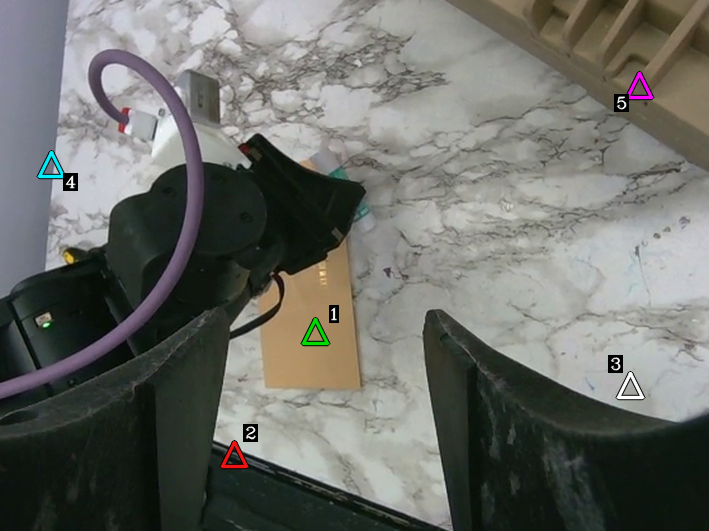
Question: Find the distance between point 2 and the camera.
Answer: 52.7cm

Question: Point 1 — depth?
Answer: 47.8cm

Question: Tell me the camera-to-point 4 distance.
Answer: 71.2cm

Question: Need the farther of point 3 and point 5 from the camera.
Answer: point 3

